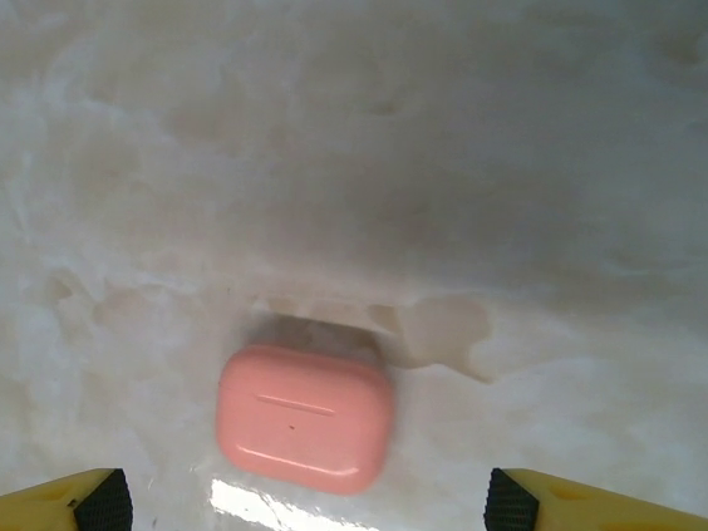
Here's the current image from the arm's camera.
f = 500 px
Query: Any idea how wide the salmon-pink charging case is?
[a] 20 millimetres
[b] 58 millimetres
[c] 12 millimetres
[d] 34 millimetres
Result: b
